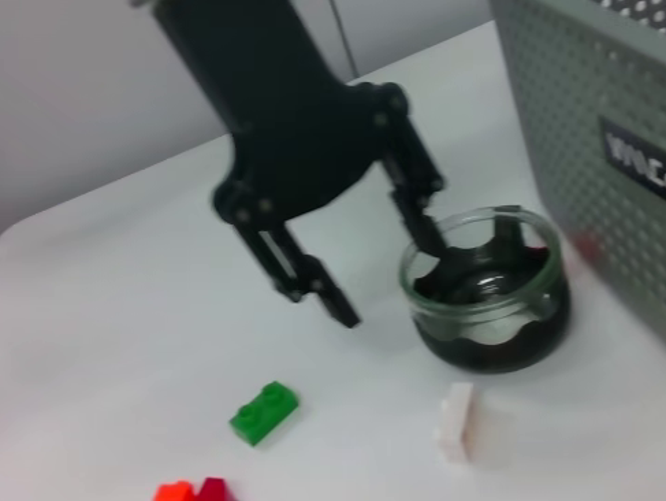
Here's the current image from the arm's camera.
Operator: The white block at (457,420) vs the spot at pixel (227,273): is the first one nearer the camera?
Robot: Yes
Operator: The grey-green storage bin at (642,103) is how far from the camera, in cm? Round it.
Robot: 28 centimetres.
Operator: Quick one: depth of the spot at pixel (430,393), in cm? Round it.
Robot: The spot at pixel (430,393) sits about 38 centimetres away.
